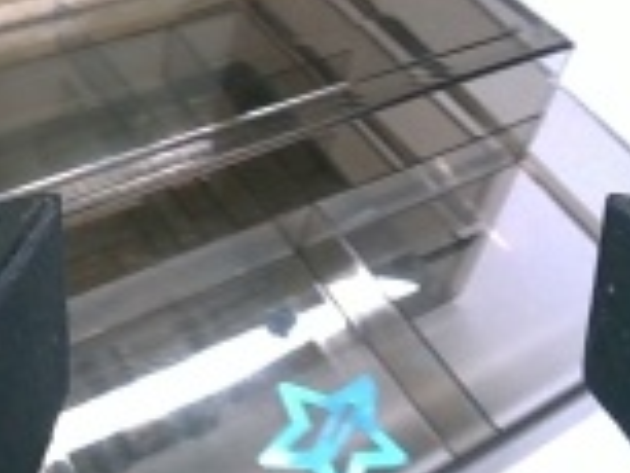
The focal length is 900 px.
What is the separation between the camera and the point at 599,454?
10.51 inches

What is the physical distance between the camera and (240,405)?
0.748 ft

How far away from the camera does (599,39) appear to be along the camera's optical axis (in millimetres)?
422

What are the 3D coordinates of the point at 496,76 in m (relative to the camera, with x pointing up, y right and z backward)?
(0.039, 0.044, -0.221)

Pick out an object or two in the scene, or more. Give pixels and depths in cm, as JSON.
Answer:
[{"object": "blue star sticker", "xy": [331, 442], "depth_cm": 22.2}]

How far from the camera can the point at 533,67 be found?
21.9 centimetres

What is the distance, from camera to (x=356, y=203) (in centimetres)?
21.6

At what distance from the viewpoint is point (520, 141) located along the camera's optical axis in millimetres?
229

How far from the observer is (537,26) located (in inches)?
8.64

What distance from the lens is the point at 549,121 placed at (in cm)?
22.4
